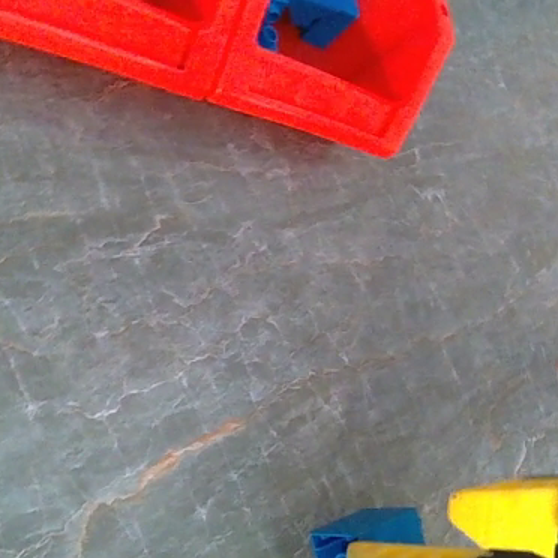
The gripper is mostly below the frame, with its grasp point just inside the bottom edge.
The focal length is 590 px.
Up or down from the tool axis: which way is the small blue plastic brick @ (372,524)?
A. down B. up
A
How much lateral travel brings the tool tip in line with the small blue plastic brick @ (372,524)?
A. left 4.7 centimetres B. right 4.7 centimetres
B
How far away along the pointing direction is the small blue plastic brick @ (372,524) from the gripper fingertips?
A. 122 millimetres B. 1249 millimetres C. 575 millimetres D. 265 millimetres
A
